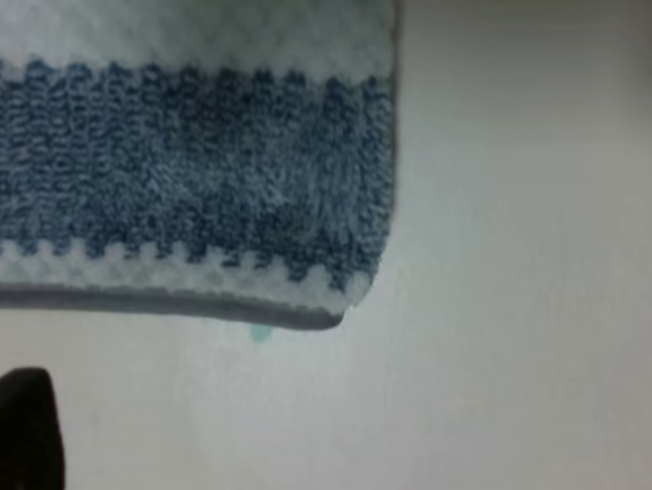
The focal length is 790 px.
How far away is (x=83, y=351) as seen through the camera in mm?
213

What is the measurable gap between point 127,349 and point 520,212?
10.7 centimetres

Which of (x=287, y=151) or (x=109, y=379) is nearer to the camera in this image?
(x=287, y=151)

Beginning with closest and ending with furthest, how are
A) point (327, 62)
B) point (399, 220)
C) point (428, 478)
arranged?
point (327, 62), point (399, 220), point (428, 478)

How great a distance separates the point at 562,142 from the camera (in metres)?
0.183

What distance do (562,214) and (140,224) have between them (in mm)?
100

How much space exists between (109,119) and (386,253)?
73mm

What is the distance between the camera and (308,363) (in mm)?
209

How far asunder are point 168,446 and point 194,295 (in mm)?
55

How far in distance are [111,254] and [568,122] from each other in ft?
0.365

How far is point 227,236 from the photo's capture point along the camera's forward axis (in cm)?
18.8

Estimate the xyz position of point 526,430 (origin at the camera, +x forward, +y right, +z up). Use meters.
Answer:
(0.210, 0.052, -0.048)

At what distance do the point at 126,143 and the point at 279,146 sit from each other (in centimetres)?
3.5

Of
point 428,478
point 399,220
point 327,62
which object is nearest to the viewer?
point 327,62

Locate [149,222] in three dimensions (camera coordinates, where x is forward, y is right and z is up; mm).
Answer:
(189, -42, 5)

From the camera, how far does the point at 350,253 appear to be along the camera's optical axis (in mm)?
185

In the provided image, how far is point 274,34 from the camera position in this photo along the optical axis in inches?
6.74

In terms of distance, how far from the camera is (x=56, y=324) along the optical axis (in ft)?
0.691

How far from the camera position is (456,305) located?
20.0cm

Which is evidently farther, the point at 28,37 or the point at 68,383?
the point at 68,383

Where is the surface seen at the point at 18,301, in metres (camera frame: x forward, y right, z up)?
(0.199, -0.076, -0.014)

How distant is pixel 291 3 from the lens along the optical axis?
0.554 feet

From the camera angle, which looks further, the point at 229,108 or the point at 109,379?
the point at 109,379
